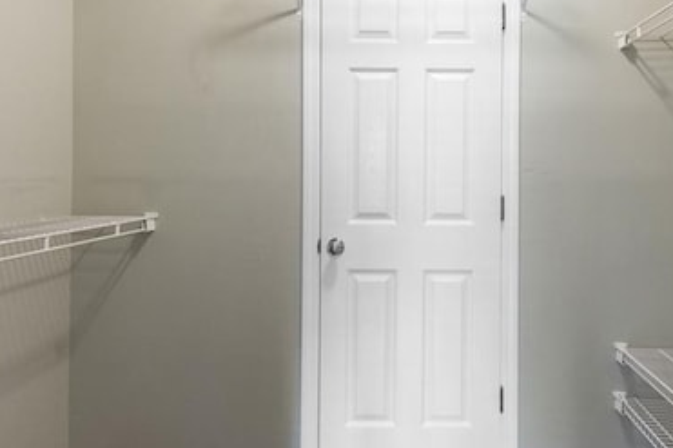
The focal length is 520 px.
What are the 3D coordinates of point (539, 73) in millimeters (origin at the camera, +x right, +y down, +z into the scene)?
(771, -572, 1845)

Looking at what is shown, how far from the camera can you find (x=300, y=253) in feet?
6.68

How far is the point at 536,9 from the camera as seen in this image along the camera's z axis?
1.83 meters

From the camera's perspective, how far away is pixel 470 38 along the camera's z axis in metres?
1.87

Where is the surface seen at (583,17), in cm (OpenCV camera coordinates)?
(94, -79, 181)

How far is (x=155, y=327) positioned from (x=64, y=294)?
1.13 ft

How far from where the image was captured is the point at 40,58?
193 cm

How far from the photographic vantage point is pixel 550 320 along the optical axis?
1.92 metres

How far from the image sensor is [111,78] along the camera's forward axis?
6.83 ft

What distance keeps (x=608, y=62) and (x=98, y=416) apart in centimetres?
235

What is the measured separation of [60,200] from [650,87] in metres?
2.23

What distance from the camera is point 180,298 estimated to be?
6.93 ft

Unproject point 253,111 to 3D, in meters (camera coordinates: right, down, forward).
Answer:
(-0.30, -0.43, 2.01)

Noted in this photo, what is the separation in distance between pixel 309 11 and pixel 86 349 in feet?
4.99

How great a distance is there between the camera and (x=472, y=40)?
1.87 meters

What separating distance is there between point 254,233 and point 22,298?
76 cm

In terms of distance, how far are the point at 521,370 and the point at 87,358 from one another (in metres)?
1.64

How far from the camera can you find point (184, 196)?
2081 mm
